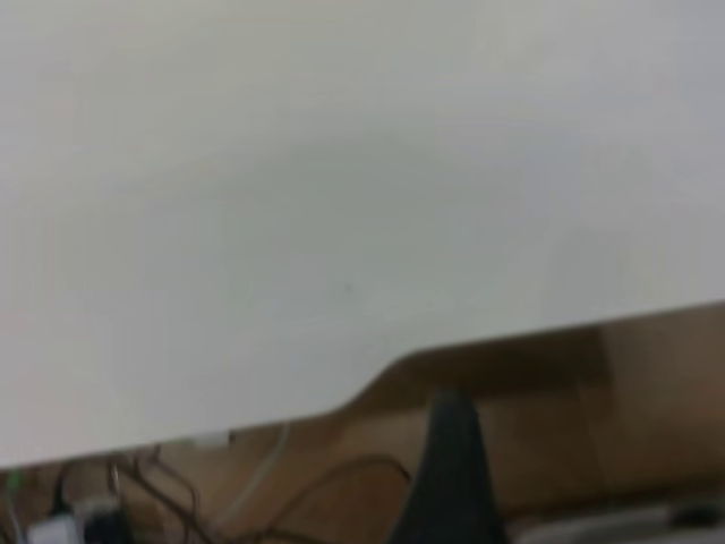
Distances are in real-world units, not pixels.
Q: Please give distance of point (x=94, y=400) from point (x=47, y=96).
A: The segment joining point (x=94, y=400) and point (x=47, y=96) has a length of 6.5 in.
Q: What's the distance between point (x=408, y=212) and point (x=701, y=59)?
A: A straight line from point (x=408, y=212) to point (x=701, y=59) would be 7.5 in long.
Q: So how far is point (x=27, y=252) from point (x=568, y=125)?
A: The distance of point (x=27, y=252) from point (x=568, y=125) is about 11.5 in.
